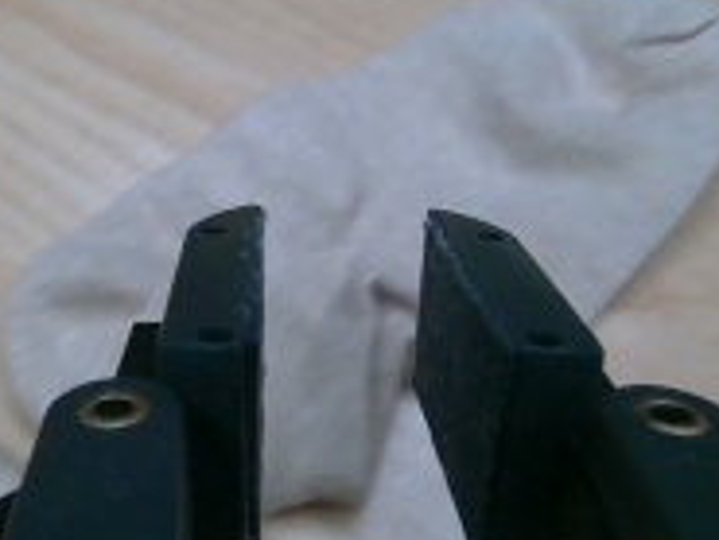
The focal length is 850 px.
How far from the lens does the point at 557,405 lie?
0.248ft

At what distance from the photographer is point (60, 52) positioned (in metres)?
0.20

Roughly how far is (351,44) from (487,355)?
0.496 ft

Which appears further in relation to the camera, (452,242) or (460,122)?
(460,122)

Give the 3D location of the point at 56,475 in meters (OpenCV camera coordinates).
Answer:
(-0.023, 0.016, 0.062)

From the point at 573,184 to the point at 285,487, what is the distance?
0.312ft

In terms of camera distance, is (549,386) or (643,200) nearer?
(549,386)

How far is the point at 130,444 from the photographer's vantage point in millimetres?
66

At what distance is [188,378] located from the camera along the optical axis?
0.07 meters

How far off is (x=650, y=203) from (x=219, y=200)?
3.73 inches

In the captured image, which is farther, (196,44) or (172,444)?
(196,44)

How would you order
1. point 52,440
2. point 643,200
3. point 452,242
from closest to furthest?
point 52,440
point 452,242
point 643,200

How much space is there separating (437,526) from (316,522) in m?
0.02

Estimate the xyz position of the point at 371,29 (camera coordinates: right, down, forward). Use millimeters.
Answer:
(3, -62, 219)

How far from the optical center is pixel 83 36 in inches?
8.21

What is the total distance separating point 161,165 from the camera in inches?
7.36

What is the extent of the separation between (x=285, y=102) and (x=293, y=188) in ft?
0.09

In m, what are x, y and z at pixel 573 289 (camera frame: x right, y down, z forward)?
(0.043, 0.004, 0.178)

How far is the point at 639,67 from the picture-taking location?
21.8 centimetres

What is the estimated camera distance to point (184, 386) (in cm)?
7.5

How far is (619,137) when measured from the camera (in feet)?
0.67

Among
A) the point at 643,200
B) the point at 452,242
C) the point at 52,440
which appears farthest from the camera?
the point at 643,200
